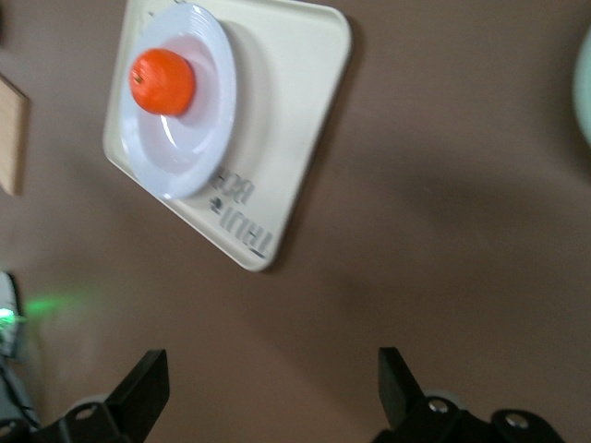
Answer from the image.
Depth aside, aligning with the plate @ 189,138 needs a move of 4.8 in left and 5.2 in up.
Horizontally, the orange @ 162,81 is offset from the gripper to the left.
Only counting the approach direction, the plate @ 189,138 is forward of the fingertip plane by 12.0 in.
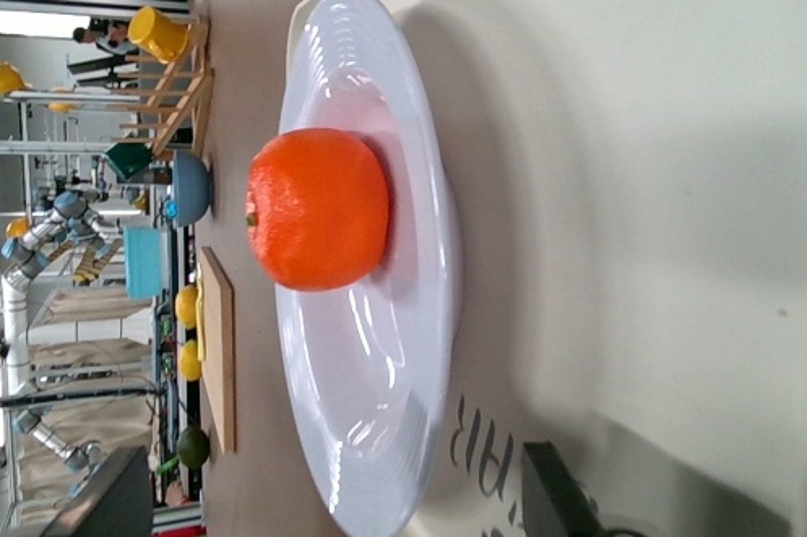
Horizontally, the plate @ 375,369 is offset from the gripper to the right.
Only counting the approach direction, the plate @ 375,369 is forward of the fingertip plane by 5.5 in.
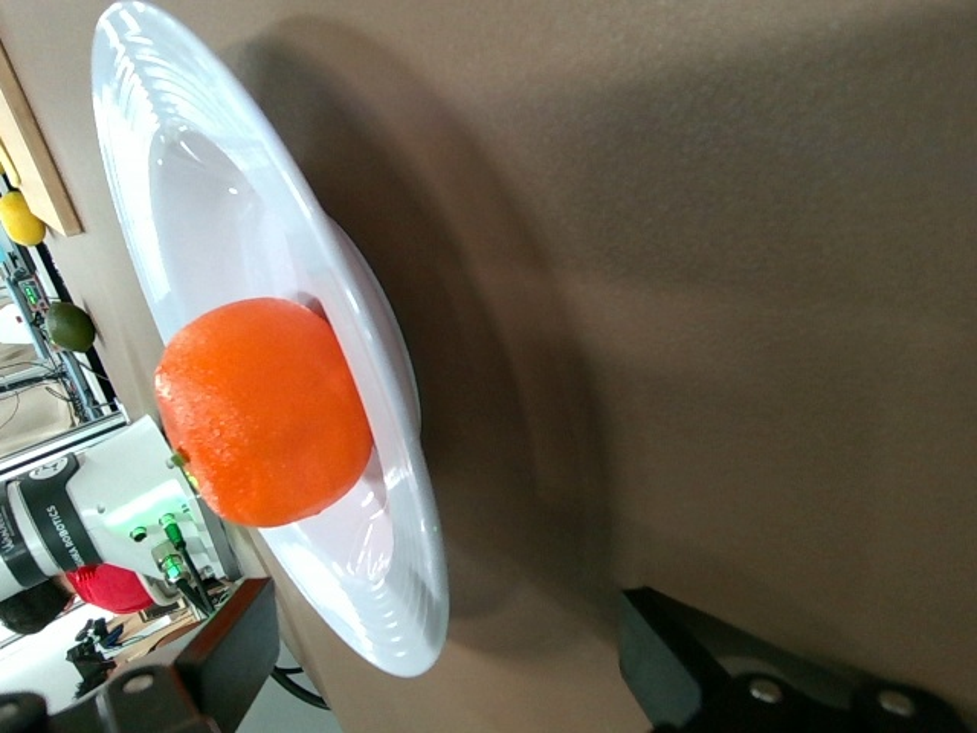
Horizontally, the orange @ 263,411 is offset from the gripper to the left.
Only counting the approach direction, the orange @ 263,411 is forward of the fingertip plane by 0.4 in.
